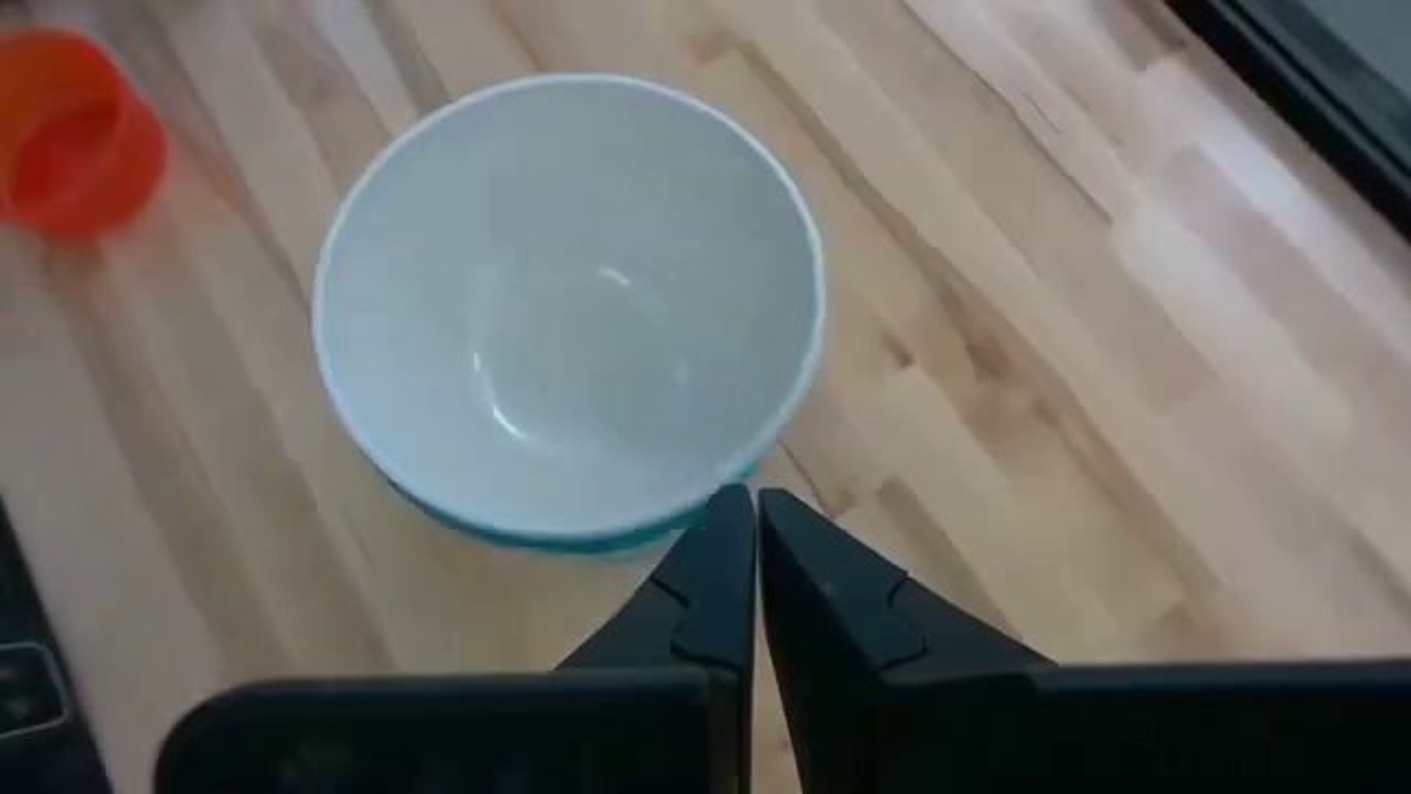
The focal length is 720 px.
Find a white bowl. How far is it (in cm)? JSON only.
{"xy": [569, 285], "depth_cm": 26.9}
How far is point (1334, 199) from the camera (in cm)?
40.9
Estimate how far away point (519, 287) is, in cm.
26.5
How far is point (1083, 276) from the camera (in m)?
0.401
